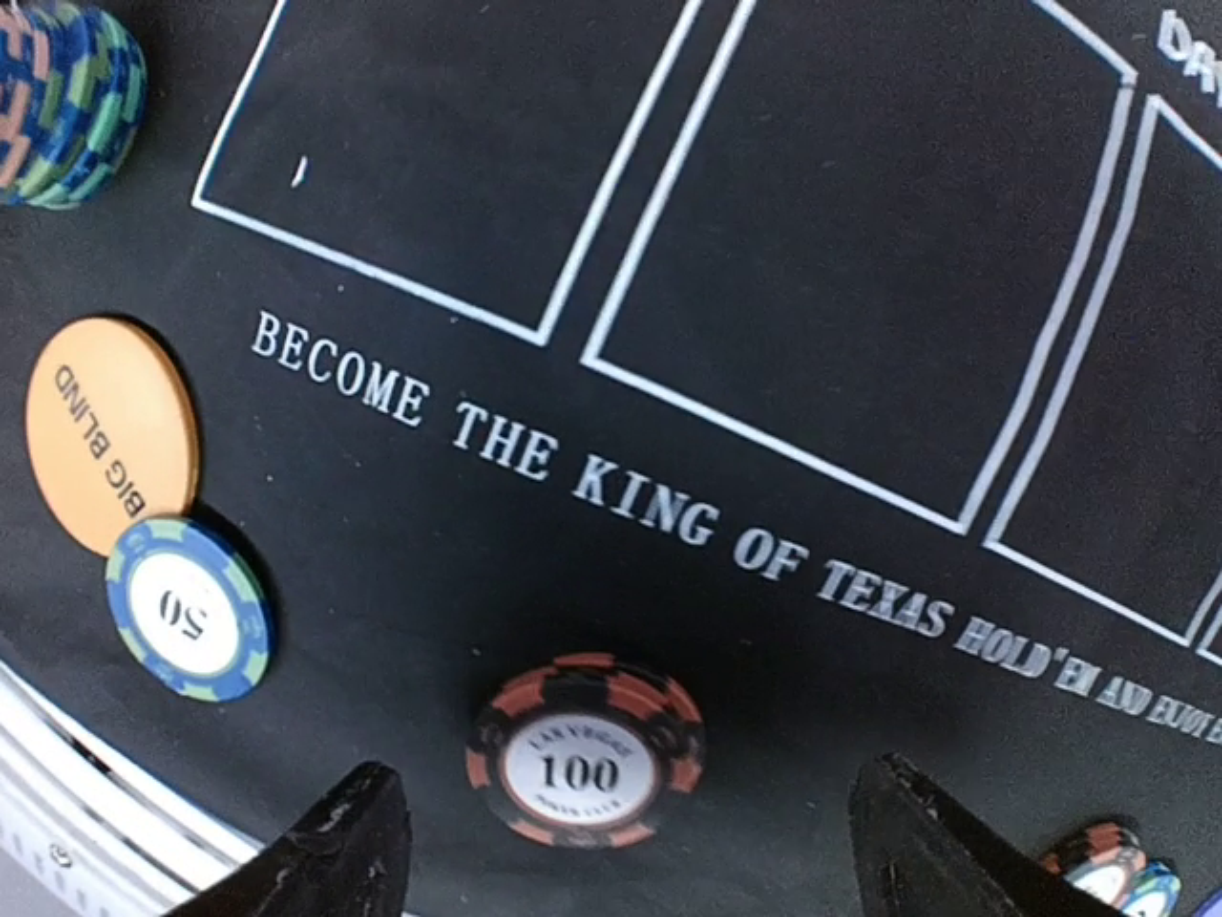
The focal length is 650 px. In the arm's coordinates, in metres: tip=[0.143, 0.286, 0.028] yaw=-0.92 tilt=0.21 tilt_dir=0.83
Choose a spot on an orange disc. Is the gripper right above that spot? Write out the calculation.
Orange disc: at (111, 438)
Going straight down, the gripper lands at: (631, 762)
Error right in the picture ≈ -0.098 m
Error up in the picture ≈ 0.058 m
Picture right, in the arm's axes = (cos(yaw), sin(yaw)) = (cos(-0.92), sin(-0.92)) = (0.606, -0.796)
Picture up, in the arm's axes = (-sin(yaw), cos(yaw)) = (0.796, 0.606)
Move = error right * picture right + error up * picture up = -0.098 * (0.606, -0.796) + 0.058 * (0.796, 0.606) = (-0.013, 0.113) m
New position = tip + move = (0.143, 0.286) + (-0.013, 0.113) = (0.130, 0.399) m
Length of the move = sqrt((-0.013)^2 + 0.113^2) = 0.114 m
Lined up (within 0.02 m)? 0.114 >= 0.02, so no
